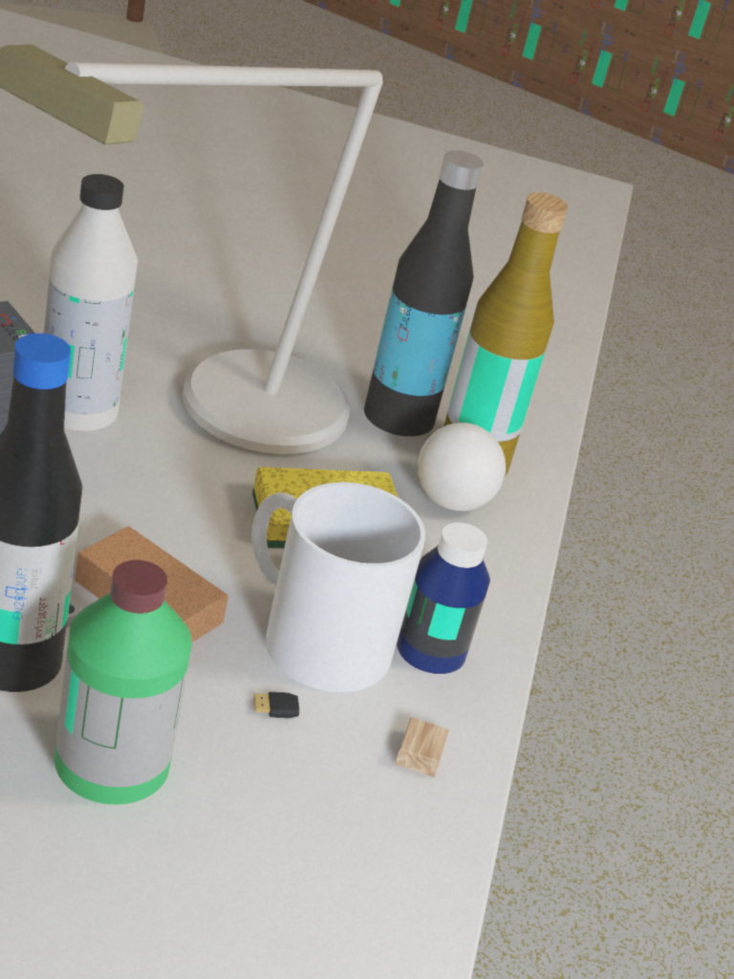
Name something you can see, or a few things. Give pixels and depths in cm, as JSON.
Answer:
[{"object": "mug", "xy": [332, 596], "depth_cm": 100.1}, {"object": "block", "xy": [421, 747], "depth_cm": 100.0}]

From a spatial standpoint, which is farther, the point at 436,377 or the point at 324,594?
the point at 436,377

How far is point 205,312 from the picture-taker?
1.40 metres

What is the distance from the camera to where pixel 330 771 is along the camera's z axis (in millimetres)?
988

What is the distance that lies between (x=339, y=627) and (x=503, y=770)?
13.7cm

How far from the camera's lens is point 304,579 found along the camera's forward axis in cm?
100.6

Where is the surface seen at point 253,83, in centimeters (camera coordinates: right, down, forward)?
(-7.4, -26.6, 105.5)

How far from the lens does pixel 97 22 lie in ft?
8.73

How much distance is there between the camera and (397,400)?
1286mm

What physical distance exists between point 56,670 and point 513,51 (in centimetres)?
332.4

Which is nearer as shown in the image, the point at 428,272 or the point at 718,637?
the point at 428,272

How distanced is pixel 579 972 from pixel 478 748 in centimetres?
93.3

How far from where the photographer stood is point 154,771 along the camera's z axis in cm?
93.1

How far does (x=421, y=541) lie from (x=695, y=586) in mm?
1573

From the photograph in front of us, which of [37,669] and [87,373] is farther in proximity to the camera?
[87,373]

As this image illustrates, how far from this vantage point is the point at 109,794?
3.043 ft

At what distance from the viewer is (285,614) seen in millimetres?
1032

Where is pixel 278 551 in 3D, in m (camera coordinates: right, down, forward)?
(-0.063, 0.044, 1.152)
